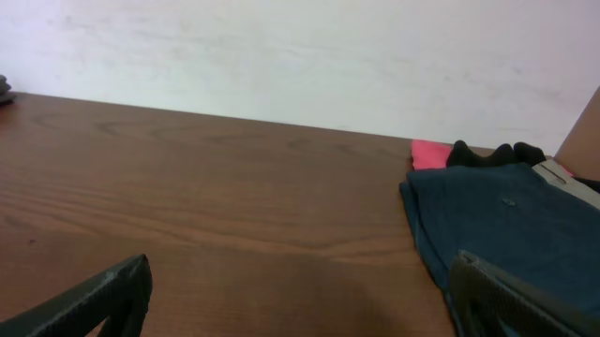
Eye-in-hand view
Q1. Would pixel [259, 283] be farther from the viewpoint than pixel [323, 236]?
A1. No

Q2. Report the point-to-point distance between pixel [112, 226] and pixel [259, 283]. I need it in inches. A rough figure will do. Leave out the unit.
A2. 7

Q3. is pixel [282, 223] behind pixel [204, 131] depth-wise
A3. No

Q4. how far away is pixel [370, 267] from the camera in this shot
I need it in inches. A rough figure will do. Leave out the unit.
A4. 13

